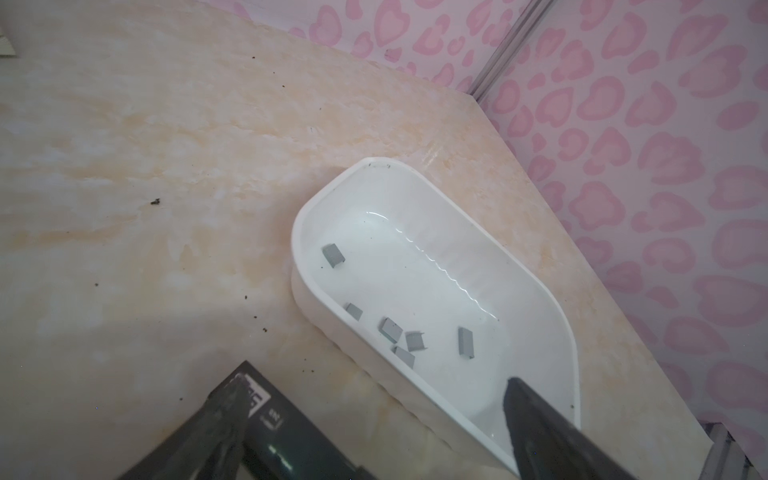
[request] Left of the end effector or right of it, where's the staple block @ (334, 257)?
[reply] left
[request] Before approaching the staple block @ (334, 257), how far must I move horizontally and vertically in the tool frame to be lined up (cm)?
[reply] 3.3 cm to the left, 3.4 cm down
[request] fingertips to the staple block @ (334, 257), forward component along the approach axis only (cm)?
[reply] around 14.9 cm
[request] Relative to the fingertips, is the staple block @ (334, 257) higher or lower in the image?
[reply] higher
